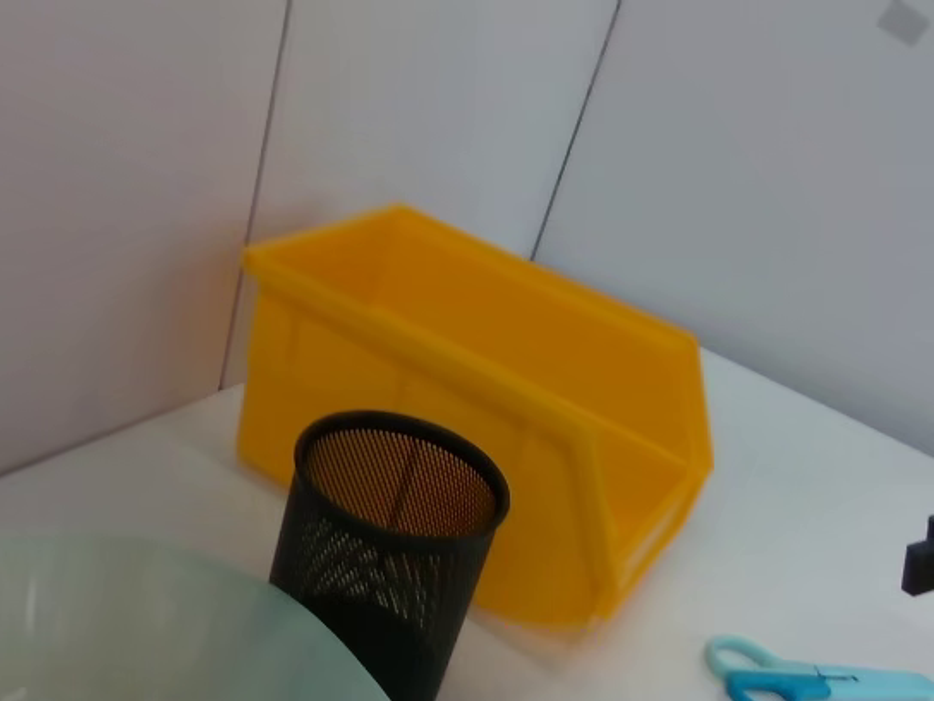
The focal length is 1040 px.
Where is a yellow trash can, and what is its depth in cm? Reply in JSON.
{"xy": [593, 499], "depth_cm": 43.1}
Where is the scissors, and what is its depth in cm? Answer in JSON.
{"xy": [799, 682], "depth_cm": 49.8}
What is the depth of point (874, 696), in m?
0.508
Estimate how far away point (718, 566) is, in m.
0.579
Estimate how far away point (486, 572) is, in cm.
48.6
